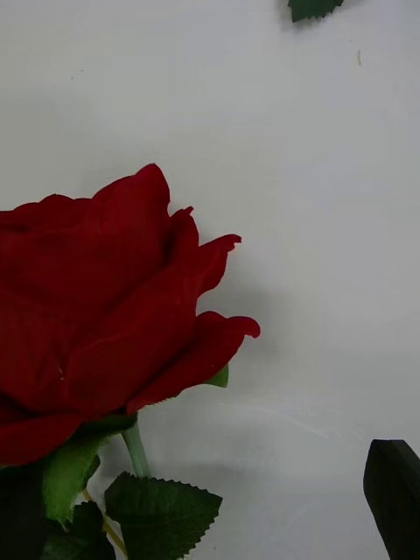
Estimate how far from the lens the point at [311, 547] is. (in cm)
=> 14.7
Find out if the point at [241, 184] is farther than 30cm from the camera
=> No
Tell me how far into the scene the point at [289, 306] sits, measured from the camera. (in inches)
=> 5.5
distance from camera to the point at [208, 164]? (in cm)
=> 13.4
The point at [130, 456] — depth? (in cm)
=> 13.5
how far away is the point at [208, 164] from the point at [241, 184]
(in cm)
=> 1.5
